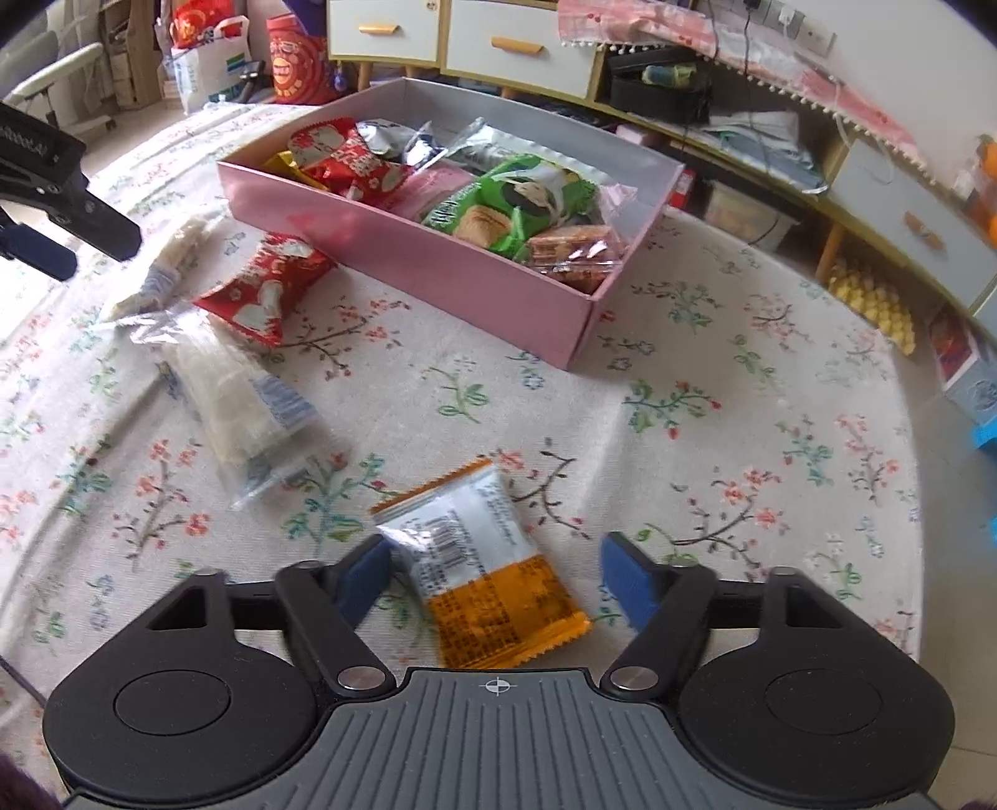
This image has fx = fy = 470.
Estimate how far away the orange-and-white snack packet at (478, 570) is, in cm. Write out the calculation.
Real size ~ 4.2 cm
Edge pixels: (421, 599), (533, 543)
Apparent size = sqrt((533 - 421)**2 + (599 - 543)**2) = 125 px
Depth = focal length * real size / apparent size = 470 * 4.2 / 125 = 15.8 cm
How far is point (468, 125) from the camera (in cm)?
29.6
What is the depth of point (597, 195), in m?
0.255
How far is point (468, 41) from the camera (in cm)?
77.9
